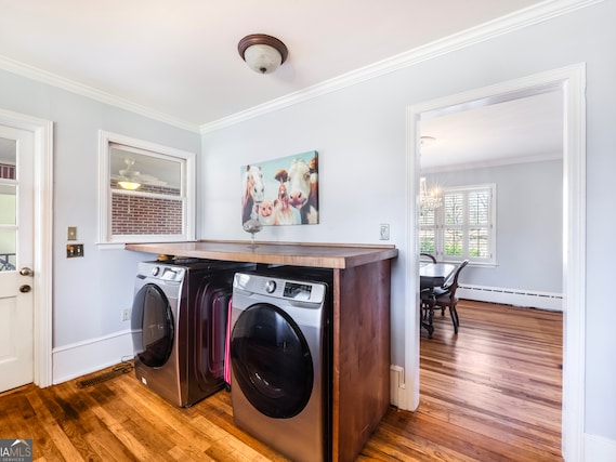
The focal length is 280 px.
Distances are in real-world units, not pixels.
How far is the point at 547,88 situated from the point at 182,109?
113 inches

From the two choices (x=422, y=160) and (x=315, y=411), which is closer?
(x=315, y=411)

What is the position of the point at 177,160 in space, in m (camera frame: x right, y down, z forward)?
(-1.45, -0.78, 3.11)

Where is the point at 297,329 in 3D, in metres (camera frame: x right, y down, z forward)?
(-0.05, 0.48, 1.38)

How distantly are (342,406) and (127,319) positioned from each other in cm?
229

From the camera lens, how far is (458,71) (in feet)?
5.73

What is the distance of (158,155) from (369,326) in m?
2.67

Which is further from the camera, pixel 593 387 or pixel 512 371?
pixel 512 371

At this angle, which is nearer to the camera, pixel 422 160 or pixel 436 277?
pixel 436 277

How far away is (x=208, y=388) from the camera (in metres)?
2.05

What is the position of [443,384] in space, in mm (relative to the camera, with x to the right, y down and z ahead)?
(1081, 1228, 2234)

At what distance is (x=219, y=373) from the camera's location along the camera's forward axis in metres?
2.12

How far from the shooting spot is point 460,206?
17.0 feet

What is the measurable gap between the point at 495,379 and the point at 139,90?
3843mm

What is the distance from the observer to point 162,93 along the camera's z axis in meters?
2.45

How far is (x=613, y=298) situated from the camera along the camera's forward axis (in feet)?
4.46

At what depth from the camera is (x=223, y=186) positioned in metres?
3.05

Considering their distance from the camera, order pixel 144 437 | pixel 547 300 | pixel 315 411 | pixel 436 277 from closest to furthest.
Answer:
pixel 315 411
pixel 144 437
pixel 436 277
pixel 547 300

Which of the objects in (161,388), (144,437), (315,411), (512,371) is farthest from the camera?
(512,371)

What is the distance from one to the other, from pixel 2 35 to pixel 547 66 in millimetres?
3173

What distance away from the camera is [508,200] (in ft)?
15.6

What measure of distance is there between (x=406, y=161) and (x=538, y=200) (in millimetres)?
4039

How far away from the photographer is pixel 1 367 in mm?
2050
